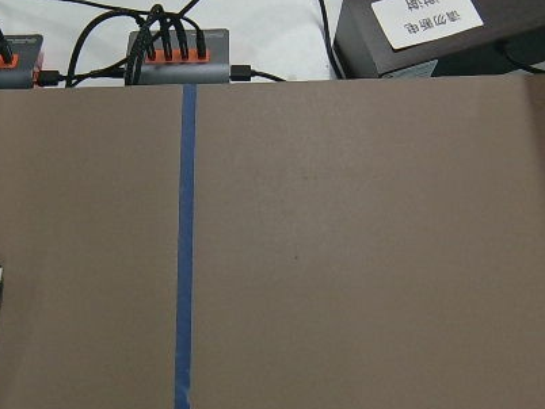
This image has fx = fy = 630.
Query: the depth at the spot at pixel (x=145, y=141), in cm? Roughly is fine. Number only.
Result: 45
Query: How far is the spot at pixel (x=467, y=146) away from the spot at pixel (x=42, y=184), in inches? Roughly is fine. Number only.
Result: 12
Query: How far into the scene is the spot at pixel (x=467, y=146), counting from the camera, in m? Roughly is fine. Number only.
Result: 0.46
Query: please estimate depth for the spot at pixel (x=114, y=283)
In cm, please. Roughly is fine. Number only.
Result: 41
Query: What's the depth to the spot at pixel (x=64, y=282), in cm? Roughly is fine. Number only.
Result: 41
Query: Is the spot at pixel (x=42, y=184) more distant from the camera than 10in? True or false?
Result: True
